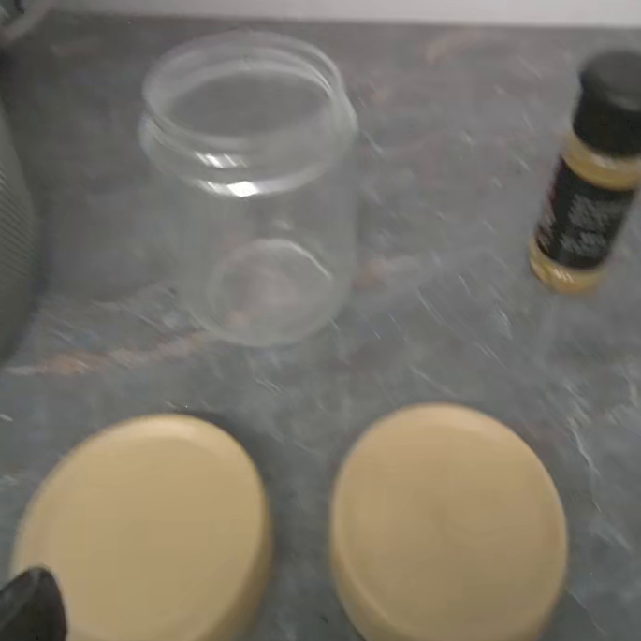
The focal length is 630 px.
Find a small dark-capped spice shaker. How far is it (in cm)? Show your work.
Pixel: (633, 92)
Edge pixels: (561, 153), (638, 188)
Apparent size = sqrt((638 - 561)^2 + (188 - 153)^2) = 85 px
True size ≈ 3.5 cm
Distance from the camera = focal length * true size / apparent size = 630 * 3.5 / 85 = 25.9 cm
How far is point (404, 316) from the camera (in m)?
0.303
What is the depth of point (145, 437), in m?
0.232
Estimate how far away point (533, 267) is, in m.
0.322
